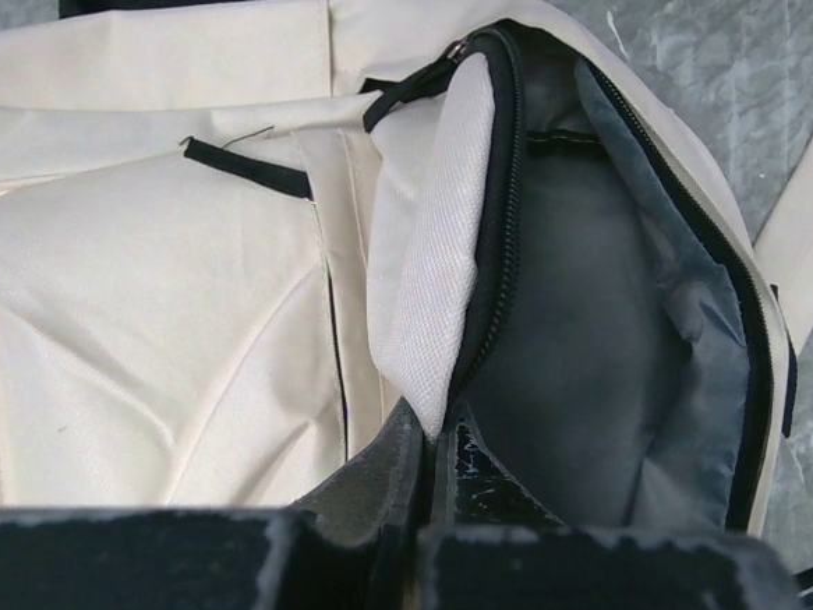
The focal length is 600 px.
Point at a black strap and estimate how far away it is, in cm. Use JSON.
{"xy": [283, 180], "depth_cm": 27.5}
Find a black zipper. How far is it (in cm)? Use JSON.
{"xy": [760, 384], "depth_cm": 23.7}
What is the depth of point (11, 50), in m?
0.279
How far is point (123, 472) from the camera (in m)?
0.279
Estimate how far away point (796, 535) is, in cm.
32.1
